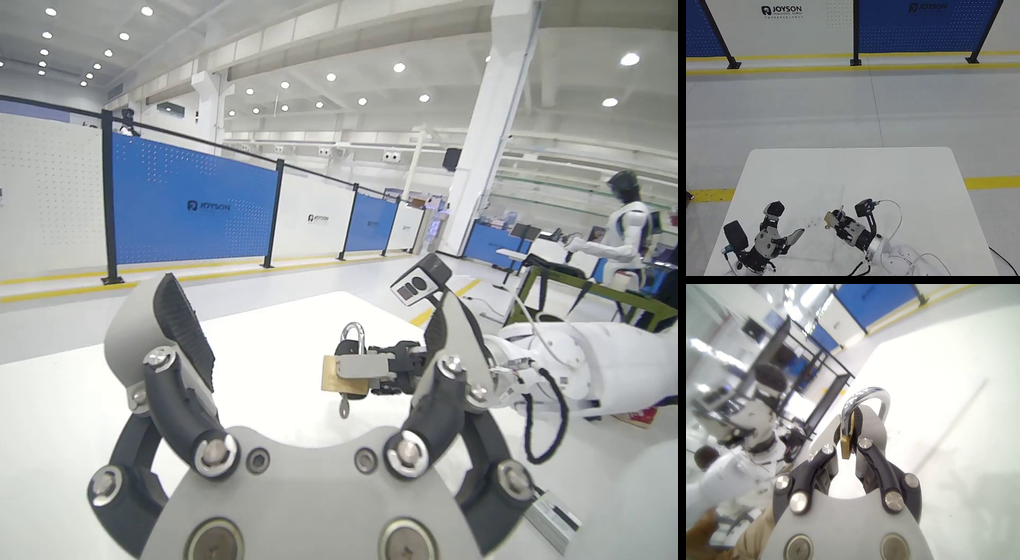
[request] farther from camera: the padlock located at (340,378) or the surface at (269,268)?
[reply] The surface at (269,268).
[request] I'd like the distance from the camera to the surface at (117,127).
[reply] 166.9 cm.
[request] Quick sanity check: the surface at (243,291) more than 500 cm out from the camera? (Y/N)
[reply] N.
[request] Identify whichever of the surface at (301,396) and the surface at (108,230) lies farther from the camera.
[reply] The surface at (108,230).
